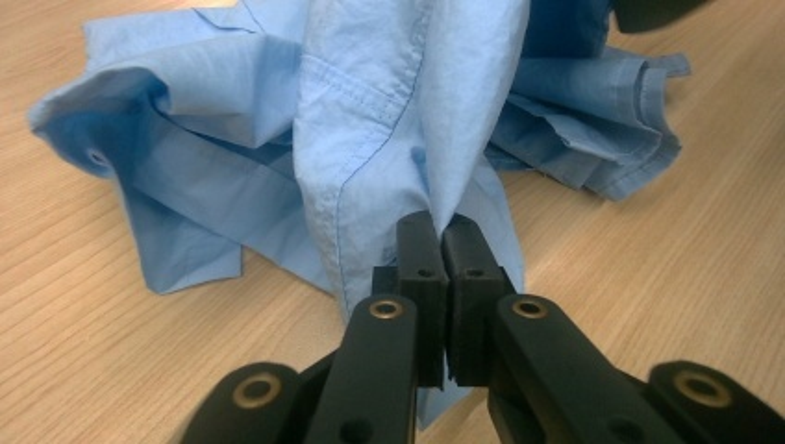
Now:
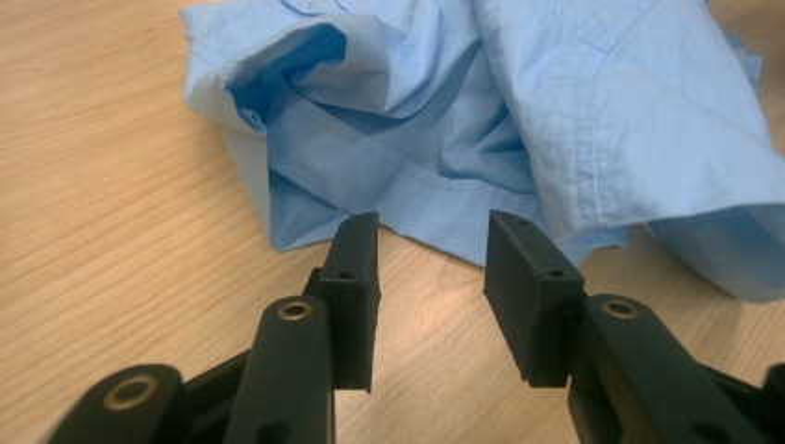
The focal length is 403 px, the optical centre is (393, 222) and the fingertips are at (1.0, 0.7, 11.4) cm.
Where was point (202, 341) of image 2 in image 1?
[99, 386]
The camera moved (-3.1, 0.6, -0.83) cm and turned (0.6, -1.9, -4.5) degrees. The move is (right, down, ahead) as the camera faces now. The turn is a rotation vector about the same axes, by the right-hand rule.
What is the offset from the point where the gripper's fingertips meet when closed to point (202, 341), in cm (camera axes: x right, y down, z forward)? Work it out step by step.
In image 1: (99, 386)
Lens distortion: small
With the camera's turn undone = (99, 386) rotated by (-0.6, 1.9, 4.5) degrees = (106, 364)
Parallax in x = 106 - 202 = -96 px
Pixels from centre = 106 - 393 = -287 px
Depth = (focal length * move right - pixels from centre * move ahead) / parallax = (403 * (-3.1) - (-287) * (-0.83)) / (-96) = (-1249.3 - 238.21) / (-96) = -1487.51 / (-96) = 15.5 cm
Right of the camera = (x - centre x) * depth / focal length = (202 - 393) * 15.5 / 403 = -7.3 cm
Down from the camera = (y - centre y) * depth / focal length = (341 - 222) * 15.5 / 403 = 4.6 cm
Offset = (right, down, depth) - fingertips = (-7.3, 4.6, 15.5) - (1.0, 0.7, 11.4) = (-8.3, 3.9, 4.1) cm
Would the fingertips close on that exact spot? no
